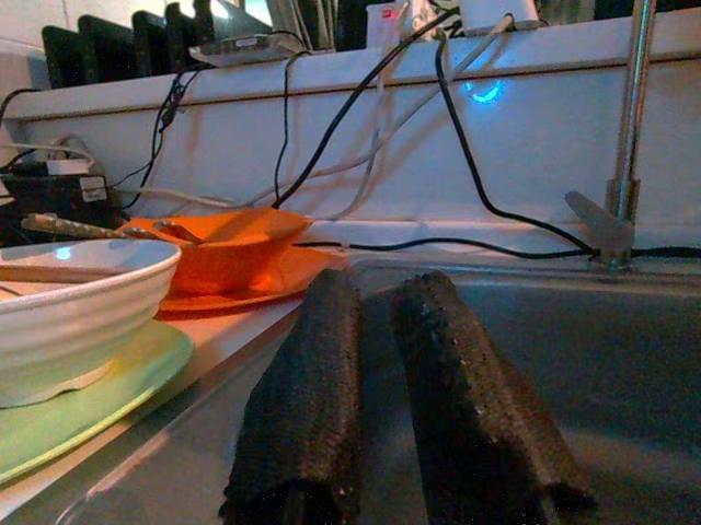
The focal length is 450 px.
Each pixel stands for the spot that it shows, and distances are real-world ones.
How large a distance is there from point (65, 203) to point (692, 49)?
0.77 metres

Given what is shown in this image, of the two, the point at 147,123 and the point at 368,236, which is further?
the point at 147,123

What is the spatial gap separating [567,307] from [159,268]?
1.213 feet

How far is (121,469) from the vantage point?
191mm

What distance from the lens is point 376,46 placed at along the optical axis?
56.8 centimetres

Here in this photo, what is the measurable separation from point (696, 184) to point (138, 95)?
71.7 cm

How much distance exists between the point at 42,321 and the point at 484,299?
374 millimetres

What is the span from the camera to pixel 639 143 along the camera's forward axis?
414 mm

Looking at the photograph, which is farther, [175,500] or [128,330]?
[128,330]

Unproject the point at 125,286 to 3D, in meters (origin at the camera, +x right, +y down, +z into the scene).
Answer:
(-0.114, 0.015, 0.221)

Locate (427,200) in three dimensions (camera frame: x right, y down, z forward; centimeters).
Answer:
(9.6, -7.1, 55.2)

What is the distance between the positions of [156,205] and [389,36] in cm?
43.0

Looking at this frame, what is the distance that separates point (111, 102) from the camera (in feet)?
2.20

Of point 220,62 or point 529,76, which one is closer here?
point 529,76

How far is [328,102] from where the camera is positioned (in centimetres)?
55.3

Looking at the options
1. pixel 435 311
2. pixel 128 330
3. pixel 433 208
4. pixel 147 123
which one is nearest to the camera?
pixel 435 311

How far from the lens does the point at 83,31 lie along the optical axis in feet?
2.33

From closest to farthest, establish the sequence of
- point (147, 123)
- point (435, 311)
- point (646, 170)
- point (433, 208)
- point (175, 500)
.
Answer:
1. point (435, 311)
2. point (175, 500)
3. point (646, 170)
4. point (433, 208)
5. point (147, 123)

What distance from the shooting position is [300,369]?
0.214ft

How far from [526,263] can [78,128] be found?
73.3 centimetres

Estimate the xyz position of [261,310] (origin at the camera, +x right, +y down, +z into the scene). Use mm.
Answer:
(-79, 47, 388)

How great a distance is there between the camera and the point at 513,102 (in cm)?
48.7

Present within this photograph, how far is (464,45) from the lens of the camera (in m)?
0.46
